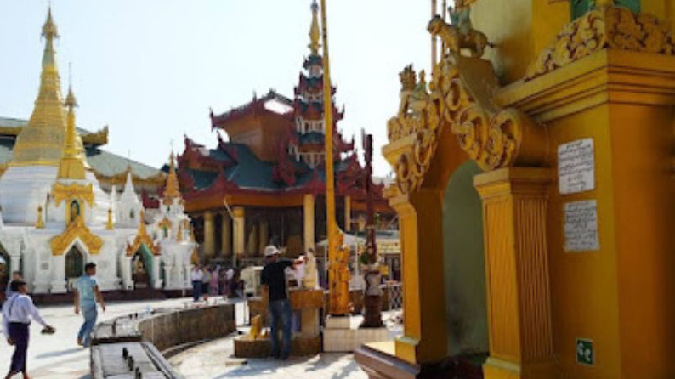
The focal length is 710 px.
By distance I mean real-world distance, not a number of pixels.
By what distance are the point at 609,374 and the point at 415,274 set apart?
1948mm

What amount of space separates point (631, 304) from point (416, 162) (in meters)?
2.15

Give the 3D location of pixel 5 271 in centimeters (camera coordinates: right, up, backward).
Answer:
(-1316, -325, -2814)

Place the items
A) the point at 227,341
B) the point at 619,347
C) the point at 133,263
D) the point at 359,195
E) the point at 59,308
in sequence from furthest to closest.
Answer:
the point at 359,195 → the point at 133,263 → the point at 59,308 → the point at 227,341 → the point at 619,347

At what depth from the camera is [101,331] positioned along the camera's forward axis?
855 centimetres

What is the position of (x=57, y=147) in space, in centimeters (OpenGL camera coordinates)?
(-1395, 210, -3536)

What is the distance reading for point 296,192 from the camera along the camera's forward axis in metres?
38.5

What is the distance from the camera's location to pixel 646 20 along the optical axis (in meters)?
3.92

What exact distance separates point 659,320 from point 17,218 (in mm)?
32913

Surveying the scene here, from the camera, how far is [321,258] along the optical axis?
1277 inches

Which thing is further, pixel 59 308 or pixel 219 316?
pixel 59 308

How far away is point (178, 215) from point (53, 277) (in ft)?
25.4

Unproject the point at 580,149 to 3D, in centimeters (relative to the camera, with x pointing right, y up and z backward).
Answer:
(140, 23, -410)

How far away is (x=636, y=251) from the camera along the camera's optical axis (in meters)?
3.87

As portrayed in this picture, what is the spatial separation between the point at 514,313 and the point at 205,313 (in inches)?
430

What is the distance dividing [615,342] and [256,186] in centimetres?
3584

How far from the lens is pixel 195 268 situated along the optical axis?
2748cm

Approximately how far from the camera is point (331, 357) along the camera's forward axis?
455 inches

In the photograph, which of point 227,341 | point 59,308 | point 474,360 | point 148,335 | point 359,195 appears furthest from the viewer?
point 359,195

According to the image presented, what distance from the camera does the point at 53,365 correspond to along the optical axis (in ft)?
34.2

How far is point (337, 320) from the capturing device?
12359mm

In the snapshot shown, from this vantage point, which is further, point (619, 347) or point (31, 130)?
point (31, 130)

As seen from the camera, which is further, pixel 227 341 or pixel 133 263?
pixel 133 263
